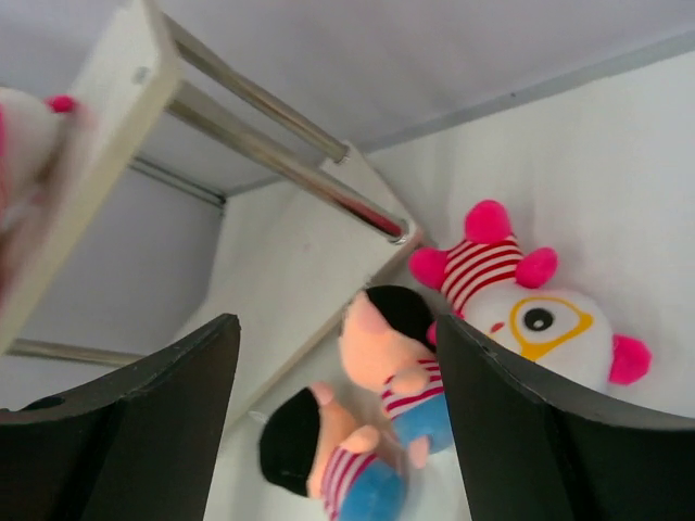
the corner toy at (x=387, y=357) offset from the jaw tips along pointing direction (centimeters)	10.4
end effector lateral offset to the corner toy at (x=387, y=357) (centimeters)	right: 4.0
